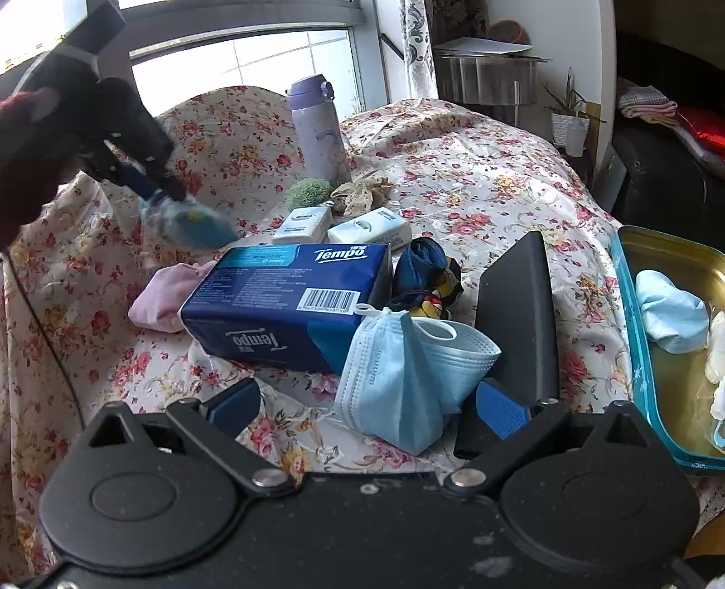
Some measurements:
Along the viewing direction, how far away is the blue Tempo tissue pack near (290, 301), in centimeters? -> Seen from the camera, the blue Tempo tissue pack near (290, 301) lies at a depth of 21.8cm.
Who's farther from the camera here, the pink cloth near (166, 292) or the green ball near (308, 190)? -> Of the two, the pink cloth near (166, 292) and the green ball near (308, 190), the farther is the green ball.
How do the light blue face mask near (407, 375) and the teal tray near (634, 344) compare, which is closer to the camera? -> Between the teal tray near (634, 344) and the light blue face mask near (407, 375), the nearer to the camera turns out to be the light blue face mask.
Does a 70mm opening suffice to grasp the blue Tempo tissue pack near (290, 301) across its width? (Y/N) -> N
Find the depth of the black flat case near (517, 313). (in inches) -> The distance between the lens and the black flat case near (517, 313) is 7.8in.
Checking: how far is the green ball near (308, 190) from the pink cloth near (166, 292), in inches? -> In the real scene, the green ball near (308, 190) and the pink cloth near (166, 292) are separated by 8.4in, point to point.
